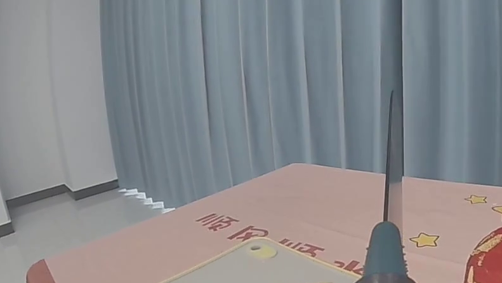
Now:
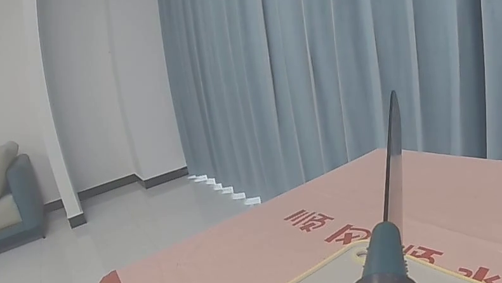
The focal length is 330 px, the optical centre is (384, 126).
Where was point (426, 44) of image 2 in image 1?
[352, 68]
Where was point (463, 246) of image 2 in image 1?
[343, 244]
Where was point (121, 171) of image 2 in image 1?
[51, 180]
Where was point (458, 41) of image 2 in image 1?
[380, 67]
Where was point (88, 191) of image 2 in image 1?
[17, 200]
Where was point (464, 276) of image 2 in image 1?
[337, 267]
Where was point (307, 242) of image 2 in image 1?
[212, 239]
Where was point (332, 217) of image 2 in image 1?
[237, 219]
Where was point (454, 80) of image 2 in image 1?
[375, 103]
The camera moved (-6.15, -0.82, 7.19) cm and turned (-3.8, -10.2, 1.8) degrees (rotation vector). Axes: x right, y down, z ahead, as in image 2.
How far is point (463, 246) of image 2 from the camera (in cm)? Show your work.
Match in image 1: (343, 244)
Lens distortion: too large to triangulate
Estimated depth ≈ 34.7 cm
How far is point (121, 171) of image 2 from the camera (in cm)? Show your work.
Match in image 1: (51, 180)
Lens distortion: too large to triangulate
Estimated depth ≈ 277.1 cm
